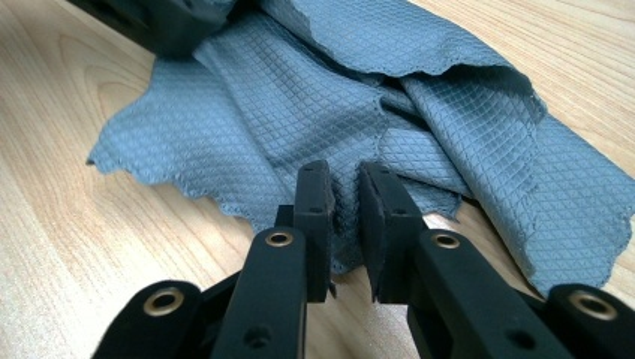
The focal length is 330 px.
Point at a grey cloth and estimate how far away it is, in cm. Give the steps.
Pixel: (346, 83)
Endpoints: (191, 60), (623, 246)
Size in the image = √((623 − 191)² + (246 − 60)²) = 470 px
Physical size ≈ 14.6 cm
Depth = focal length × physical size / size in the image = 330 × 14.6 / 470 = 10.3 cm
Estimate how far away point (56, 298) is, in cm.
9.8
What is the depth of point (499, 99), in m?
0.102
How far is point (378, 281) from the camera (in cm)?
7.1
